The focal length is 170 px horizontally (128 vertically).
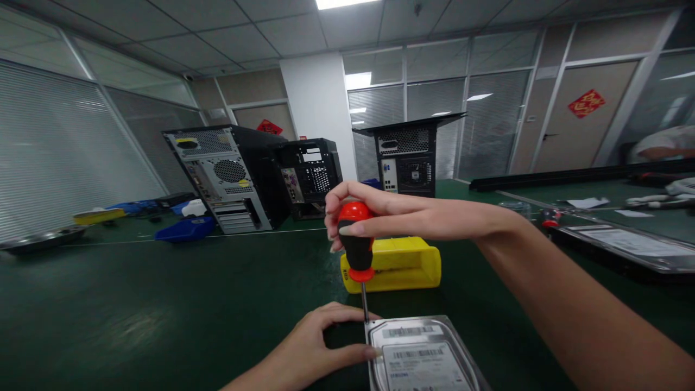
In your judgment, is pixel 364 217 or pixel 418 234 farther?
pixel 364 217

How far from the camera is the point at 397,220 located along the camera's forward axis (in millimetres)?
108

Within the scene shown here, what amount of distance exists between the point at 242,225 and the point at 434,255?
1.895 ft

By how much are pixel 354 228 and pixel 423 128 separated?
470mm

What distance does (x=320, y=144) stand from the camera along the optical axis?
0.50m

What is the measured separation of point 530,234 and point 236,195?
0.63m

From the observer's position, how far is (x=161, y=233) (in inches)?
22.14

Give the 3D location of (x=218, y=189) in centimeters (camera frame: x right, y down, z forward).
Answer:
(-40.4, -2.2, 51.3)

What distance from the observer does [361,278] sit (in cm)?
16.5

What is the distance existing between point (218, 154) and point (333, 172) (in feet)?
1.07

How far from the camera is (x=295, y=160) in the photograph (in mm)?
750

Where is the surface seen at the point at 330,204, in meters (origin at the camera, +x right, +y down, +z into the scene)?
(-0.017, 0.011, 0.138)

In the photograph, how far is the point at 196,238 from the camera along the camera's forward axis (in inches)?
21.90

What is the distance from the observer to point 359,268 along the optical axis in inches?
6.25

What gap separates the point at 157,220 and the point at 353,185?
49.36 inches

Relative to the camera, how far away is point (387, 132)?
0.49m

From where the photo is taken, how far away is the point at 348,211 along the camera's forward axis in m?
0.14

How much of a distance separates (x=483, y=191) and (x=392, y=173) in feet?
1.71

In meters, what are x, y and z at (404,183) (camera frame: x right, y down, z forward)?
(0.167, -0.048, 0.536)
